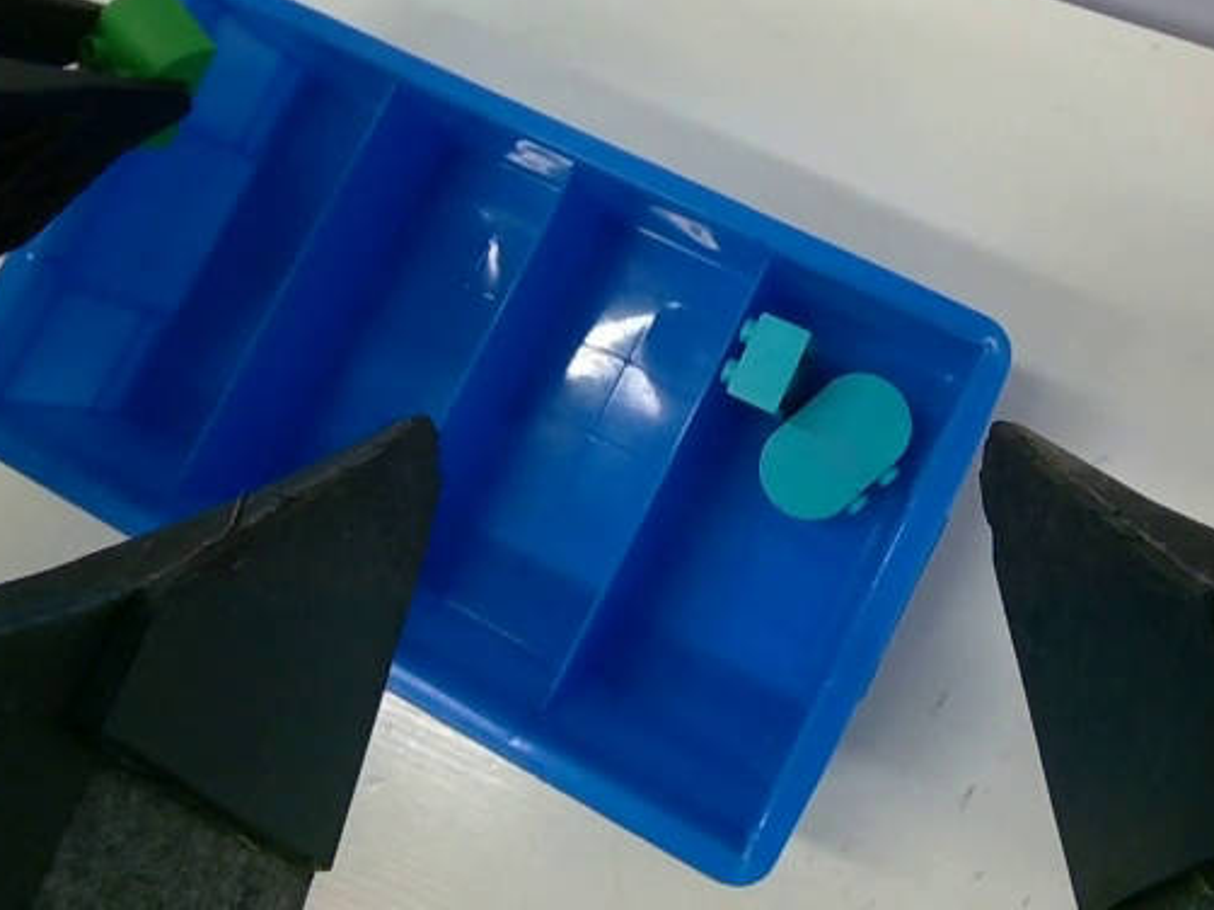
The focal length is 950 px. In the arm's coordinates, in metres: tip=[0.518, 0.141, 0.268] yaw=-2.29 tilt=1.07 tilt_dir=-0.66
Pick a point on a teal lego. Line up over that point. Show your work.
Teal lego: pixel (842, 444)
Where the gripper would land: (787, 480)
Offset right in the picture: about 0.021 m
Offset up in the picture: about 0.013 m
Picture right, in the arm's axes = (cos(yaw), sin(yaw)) = (cos(-2.29), sin(-2.29)) = (-0.659, -0.752)
Picture up, in the arm's axes = (-sin(yaw), cos(yaw)) = (0.752, -0.659)
Move = offset right * picture right + offset up * picture up = 0.021 * (-0.659, -0.752) + 0.013 * (0.752, -0.659) = (-0.004, -0.024) m
Goal = tip + move = (0.518, 0.141) + (-0.004, -0.024) = (0.514, 0.117) m
Length of the move = sqrt((-0.004)^2 + (-0.024)^2) = 0.024 m
Lined up already (within 0.02 m)? 0.024 >= 0.02, so no
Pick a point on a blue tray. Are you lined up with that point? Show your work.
Blue tray: pixel (368, 243)
Where the gripper would land: (787, 480)
Offset right in the picture: about -0.177 m
Offset up in the picture: about 0.099 m
Picture right, in the arm's axes = (cos(yaw), sin(yaw)) = (cos(-2.29), sin(-2.29)) = (-0.659, -0.752)
Picture up, in the arm's axes = (-sin(yaw), cos(yaw)) = (0.752, -0.659)
Move = offset right * picture right + offset up * picture up = -0.177 * (-0.659, -0.752) + 0.099 * (0.752, -0.659) = (0.191, 0.068) m
Goal = tip + move = (0.518, 0.141) + (0.191, 0.068) = (0.709, 0.209) m
Length of the move = sqrt(0.191^2 + 0.068^2) = 0.203 m
Lined up (within 0.02 m)? 0.203 >= 0.02, so no
